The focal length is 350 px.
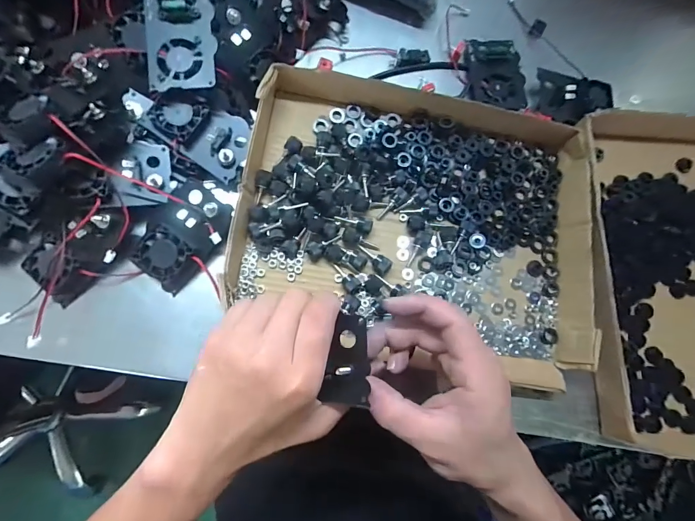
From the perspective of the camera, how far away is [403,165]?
0.340 meters

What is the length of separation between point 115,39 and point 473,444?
1.371 ft

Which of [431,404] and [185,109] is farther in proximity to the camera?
[185,109]

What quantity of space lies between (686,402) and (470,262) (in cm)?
23.2

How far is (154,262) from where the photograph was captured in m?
0.300

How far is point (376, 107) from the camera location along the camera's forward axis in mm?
350

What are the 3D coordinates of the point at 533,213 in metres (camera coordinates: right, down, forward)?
(0.185, -0.047, 0.348)

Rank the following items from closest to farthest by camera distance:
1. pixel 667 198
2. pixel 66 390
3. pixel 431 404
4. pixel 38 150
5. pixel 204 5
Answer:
pixel 431 404 < pixel 38 150 < pixel 204 5 < pixel 667 198 < pixel 66 390

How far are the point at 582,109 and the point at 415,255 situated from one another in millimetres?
241

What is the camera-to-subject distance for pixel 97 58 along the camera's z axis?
301mm

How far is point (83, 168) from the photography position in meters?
0.286

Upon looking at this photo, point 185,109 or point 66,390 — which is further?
point 66,390

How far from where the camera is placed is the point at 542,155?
368 millimetres

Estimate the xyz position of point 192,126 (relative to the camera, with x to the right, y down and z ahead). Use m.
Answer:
(-0.136, -0.118, 0.307)

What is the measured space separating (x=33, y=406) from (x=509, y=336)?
1.068 metres

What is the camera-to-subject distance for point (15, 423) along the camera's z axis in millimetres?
799

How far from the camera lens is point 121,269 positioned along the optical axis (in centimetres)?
31.2

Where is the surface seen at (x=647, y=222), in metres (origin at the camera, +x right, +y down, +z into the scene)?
(0.308, -0.039, 0.359)

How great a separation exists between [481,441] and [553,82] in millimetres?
367

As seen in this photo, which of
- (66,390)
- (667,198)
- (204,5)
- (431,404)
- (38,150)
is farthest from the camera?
(66,390)

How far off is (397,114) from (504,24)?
7.41 inches

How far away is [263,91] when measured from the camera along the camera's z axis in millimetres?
308

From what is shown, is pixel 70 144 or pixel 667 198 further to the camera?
pixel 667 198
